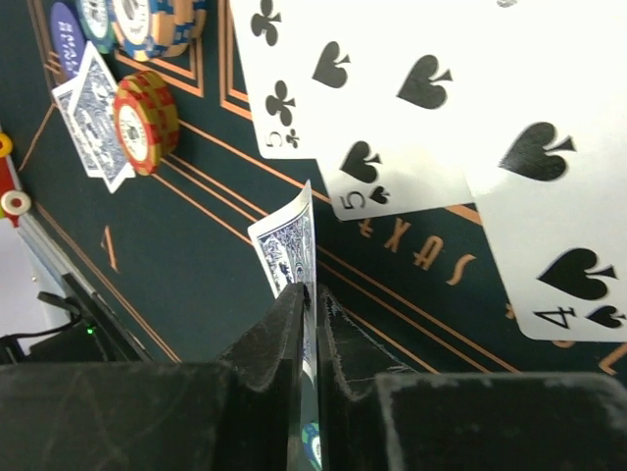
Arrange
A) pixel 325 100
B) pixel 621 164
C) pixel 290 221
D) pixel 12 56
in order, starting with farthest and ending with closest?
pixel 12 56, pixel 290 221, pixel 325 100, pixel 621 164

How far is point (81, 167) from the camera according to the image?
0.32m

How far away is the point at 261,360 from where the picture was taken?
8.1 centimetres

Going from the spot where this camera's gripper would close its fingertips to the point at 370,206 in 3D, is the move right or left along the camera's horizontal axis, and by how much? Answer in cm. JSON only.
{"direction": "right", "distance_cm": 2.1}

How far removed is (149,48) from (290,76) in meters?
0.06

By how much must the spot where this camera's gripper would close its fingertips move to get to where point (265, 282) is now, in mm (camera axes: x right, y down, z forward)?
(-19, -7, 44)

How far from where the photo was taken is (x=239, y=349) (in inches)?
3.45

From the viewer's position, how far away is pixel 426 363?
140 mm

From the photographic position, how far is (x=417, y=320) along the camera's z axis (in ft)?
0.45

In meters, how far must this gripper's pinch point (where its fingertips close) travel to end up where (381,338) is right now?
0.03

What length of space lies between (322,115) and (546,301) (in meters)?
0.08

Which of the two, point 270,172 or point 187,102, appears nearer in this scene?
point 270,172

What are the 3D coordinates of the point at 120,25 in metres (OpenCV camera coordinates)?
(-0.075, -0.082, 0.165)

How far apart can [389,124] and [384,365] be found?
69 mm

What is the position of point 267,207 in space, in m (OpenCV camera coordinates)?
(-0.018, -0.011, 0.172)

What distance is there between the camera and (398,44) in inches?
4.28

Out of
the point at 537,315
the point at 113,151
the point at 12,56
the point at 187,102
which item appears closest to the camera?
the point at 537,315

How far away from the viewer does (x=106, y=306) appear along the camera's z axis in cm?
42.0

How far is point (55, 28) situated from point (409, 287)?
0.26 metres

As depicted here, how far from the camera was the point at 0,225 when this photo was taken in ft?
1.93

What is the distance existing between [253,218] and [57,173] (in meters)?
0.28

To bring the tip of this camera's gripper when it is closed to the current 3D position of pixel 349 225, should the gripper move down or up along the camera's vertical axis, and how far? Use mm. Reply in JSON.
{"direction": "up", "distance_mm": 32}

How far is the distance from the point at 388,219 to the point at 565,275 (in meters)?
0.05

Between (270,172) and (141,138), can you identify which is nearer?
(270,172)

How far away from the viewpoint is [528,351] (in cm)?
11.2

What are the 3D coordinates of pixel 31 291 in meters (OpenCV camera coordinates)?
(-0.445, 0.089, 0.663)

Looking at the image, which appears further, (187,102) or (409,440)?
(187,102)
